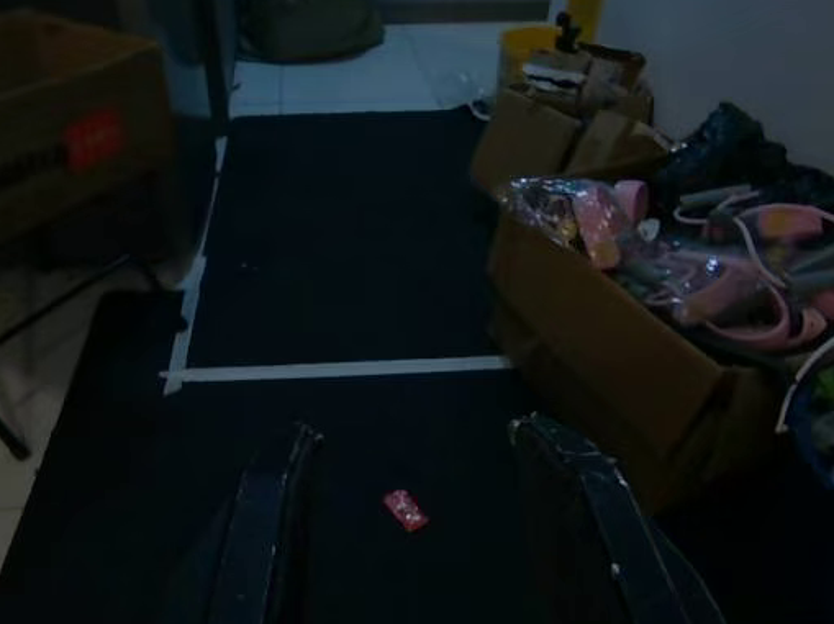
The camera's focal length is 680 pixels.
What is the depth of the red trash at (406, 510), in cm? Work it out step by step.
Actual size ≈ 6.4 cm
Opposite edges: (393, 494), (418, 526)
Size in the image = √((418 − 393)² + (526 − 494)²) = 41 px
Depth = focal length × actual size / size in the image = 680 × 6.4 / 41 = 106.1 cm
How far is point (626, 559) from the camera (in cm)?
7.2
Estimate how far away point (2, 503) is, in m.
1.047
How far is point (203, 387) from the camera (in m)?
1.234
